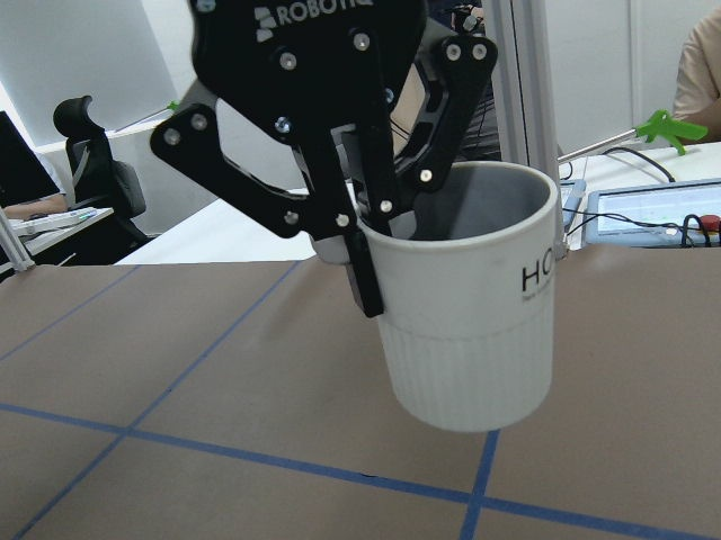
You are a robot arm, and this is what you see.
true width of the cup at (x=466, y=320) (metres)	0.070
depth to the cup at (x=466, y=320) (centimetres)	20.1
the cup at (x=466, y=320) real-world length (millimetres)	121
